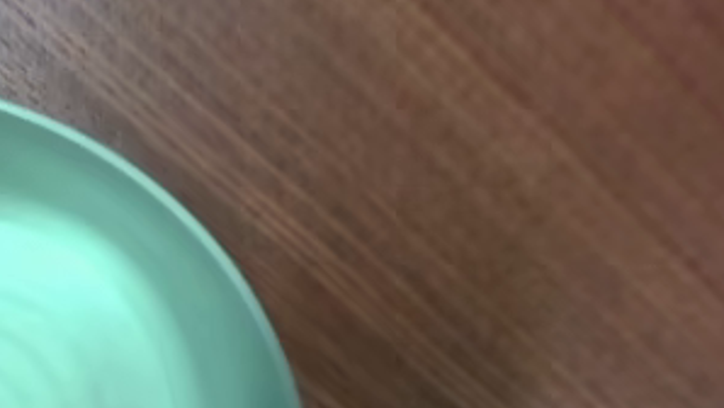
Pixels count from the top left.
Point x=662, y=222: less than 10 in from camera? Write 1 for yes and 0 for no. 1
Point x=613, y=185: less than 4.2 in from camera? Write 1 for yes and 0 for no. 0
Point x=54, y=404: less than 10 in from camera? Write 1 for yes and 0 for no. 1
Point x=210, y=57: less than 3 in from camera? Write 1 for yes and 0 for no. 0
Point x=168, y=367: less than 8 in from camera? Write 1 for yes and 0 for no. 1
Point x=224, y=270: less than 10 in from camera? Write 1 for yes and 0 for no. 1
